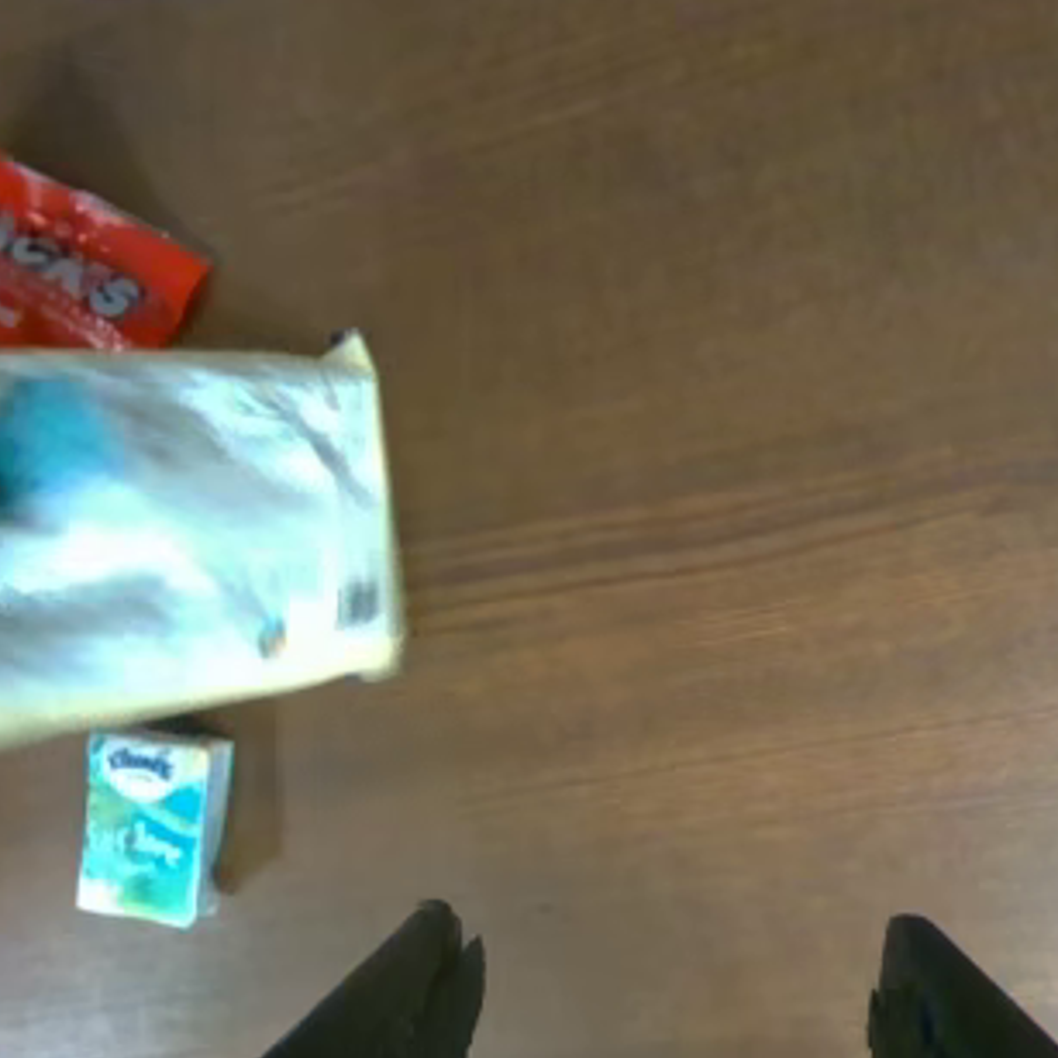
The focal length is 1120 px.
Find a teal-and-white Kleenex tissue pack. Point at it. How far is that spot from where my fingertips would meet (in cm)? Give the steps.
Where the fingertips would meet: at (663, 969), depth ≈ 9.5 cm
Teal-and-white Kleenex tissue pack: at (160, 780), depth ≈ 44.4 cm
Ahead = object depth - fingertip depth = 44.4 - 9.5 = 34.9 cm
Right of the fingertips ≈ -20.1 cm
Down from the fingertips ≈ 5.4 cm
Total distance = √(ahead² + right² + down²) = √(34.9² + (-20.1)² + 5.4²) = 40.6 cm
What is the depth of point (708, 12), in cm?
40.5
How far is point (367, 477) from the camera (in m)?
0.406
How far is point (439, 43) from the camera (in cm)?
42.6
